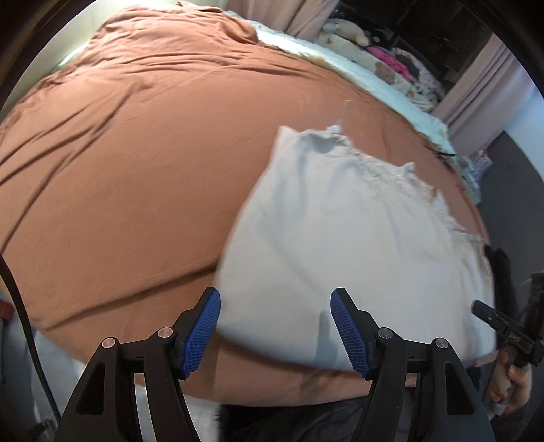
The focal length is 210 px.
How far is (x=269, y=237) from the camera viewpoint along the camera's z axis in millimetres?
166

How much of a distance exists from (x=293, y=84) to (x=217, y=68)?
0.207 m

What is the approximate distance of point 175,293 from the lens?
13.9cm

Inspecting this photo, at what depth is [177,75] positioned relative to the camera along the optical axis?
296 millimetres

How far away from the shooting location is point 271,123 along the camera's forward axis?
30.0cm

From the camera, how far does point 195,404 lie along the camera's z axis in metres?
0.107

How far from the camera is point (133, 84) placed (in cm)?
23.1

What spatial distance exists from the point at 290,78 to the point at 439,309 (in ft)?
2.104

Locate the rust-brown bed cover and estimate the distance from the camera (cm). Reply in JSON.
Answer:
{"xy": [135, 163], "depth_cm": 17.5}

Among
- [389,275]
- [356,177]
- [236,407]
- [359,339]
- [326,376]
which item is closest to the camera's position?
[359,339]

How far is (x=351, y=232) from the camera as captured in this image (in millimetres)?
212

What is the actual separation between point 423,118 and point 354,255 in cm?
129.3

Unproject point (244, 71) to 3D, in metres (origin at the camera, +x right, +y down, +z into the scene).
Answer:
(-0.070, -0.412, 0.400)

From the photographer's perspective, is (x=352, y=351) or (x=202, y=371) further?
(x=202, y=371)

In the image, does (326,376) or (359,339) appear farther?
(326,376)

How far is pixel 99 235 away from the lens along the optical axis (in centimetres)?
13.0

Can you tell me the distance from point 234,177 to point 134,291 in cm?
14.9

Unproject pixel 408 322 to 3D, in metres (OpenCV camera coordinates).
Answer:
(0.155, 0.098, 0.186)

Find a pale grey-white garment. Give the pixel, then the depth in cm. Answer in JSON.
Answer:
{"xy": [343, 238], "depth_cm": 20.3}
